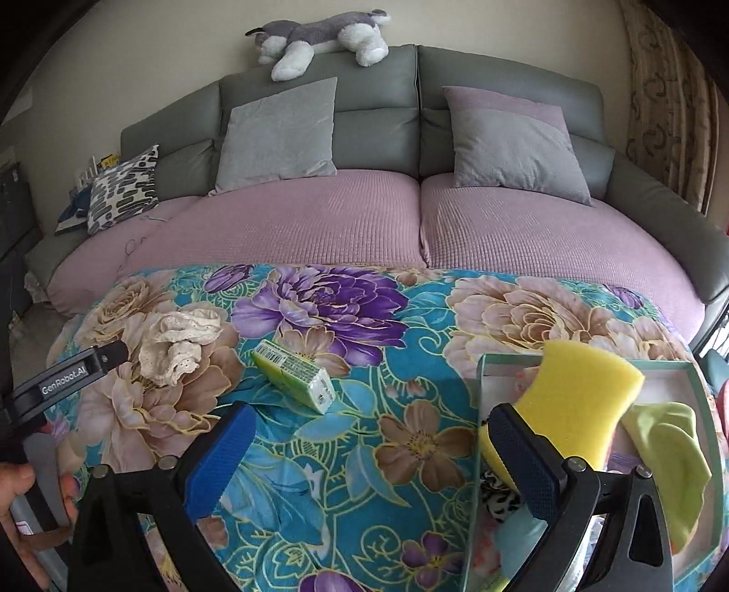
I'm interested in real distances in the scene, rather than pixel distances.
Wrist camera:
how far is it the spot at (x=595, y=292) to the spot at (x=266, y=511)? 0.459m
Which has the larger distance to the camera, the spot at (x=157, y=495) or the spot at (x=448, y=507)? The spot at (x=448, y=507)
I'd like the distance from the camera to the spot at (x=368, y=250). 0.421m
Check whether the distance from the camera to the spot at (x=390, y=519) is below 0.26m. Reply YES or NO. YES
